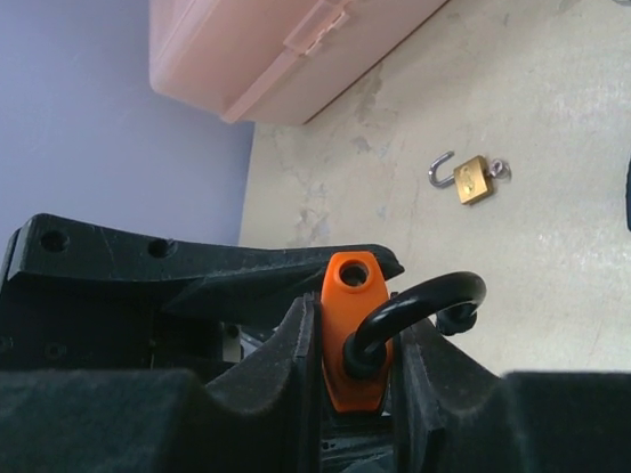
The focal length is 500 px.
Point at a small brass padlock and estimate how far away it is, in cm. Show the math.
Position in the image: (474, 176)
Endpoints: (464, 204), (470, 159)
Size in pixels = √((470 - 464)² + (204 - 159)²) = 45 px
Real size ≈ 4.2 cm
Depth = focal length × real size / size in pixels = 500 × 4.2 / 45 = 46.7 cm
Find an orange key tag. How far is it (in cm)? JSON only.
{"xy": [353, 290], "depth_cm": 13.0}
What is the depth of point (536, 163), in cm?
41.7
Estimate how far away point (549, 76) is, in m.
0.418
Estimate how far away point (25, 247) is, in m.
0.154
